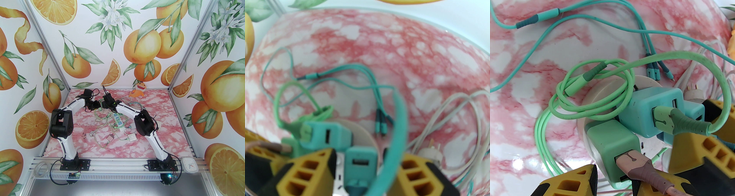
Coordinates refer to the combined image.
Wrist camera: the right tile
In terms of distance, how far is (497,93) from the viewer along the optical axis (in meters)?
0.104

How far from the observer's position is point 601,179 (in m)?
0.170

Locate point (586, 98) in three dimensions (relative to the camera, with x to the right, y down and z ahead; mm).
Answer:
(-24, 1, 135)

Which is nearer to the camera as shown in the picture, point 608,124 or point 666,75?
point 608,124

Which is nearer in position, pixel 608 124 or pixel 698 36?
pixel 608 124

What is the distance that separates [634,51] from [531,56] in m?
0.109

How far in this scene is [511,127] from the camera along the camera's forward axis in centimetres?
11.5

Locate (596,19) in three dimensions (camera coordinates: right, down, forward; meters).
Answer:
(-0.016, -0.079, 0.133)

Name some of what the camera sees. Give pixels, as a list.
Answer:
- brown cable [644,170]

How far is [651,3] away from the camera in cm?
15.7

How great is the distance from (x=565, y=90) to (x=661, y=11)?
0.163 meters

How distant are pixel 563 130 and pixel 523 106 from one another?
47 millimetres

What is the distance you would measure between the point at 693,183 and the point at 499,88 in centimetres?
17.3

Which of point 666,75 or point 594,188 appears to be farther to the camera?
point 666,75

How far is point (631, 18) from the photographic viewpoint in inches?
5.91

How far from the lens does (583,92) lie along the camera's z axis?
14.2 centimetres

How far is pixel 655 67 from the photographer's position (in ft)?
0.546

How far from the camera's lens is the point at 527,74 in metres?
0.116
